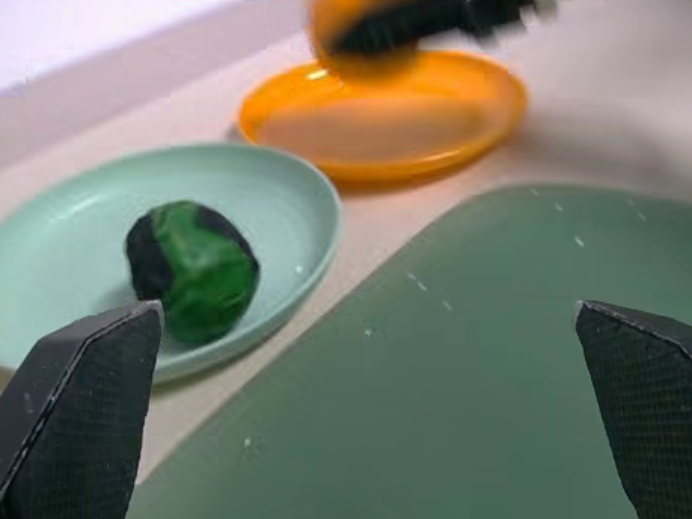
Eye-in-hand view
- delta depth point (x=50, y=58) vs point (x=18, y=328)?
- 35.0 cm
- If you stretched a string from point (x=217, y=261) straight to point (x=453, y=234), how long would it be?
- 12.5 cm
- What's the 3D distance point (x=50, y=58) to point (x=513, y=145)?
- 50.8 cm
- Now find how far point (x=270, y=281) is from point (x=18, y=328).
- 12.1 cm
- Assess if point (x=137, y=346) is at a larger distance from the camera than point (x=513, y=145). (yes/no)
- no
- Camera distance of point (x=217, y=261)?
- 24.2 cm
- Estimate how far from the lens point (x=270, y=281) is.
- 28.6 cm
